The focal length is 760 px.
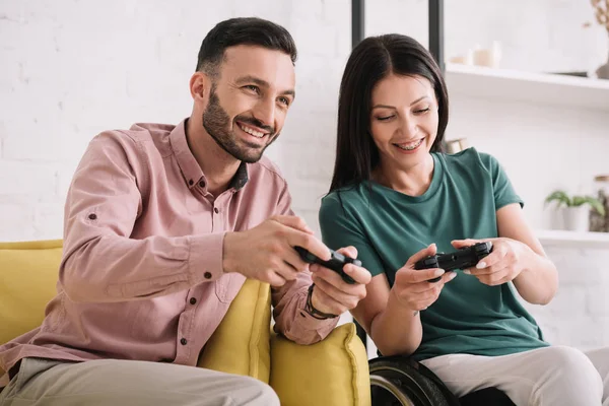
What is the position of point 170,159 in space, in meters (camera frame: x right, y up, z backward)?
(-0.29, 0.09, -1.62)

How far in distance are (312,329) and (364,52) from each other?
0.71 metres

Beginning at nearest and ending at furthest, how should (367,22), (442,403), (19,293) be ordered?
(442,403), (19,293), (367,22)

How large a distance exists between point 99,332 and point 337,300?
0.47m

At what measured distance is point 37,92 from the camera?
2314 millimetres

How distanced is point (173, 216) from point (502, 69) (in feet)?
5.03

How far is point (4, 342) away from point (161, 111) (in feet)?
3.36

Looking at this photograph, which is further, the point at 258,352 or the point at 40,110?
the point at 40,110

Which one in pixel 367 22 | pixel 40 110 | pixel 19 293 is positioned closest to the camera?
pixel 19 293

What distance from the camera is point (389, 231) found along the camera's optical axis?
1.80 metres

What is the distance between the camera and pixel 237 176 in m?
1.67

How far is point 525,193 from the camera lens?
116 inches

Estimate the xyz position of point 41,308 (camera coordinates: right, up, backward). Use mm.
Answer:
(-603, -241, -1746)

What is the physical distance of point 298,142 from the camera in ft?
8.84

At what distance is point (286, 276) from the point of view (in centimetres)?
120

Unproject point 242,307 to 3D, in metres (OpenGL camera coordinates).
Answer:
(-0.13, -0.22, -1.64)

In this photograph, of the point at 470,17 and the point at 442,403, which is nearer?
the point at 442,403

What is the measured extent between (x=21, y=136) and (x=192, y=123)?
2.81 feet

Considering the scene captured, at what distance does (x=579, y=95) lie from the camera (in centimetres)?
289

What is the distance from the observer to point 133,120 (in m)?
2.45

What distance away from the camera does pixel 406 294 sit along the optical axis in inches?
60.8

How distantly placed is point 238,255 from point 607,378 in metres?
0.83

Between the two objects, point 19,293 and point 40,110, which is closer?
point 19,293
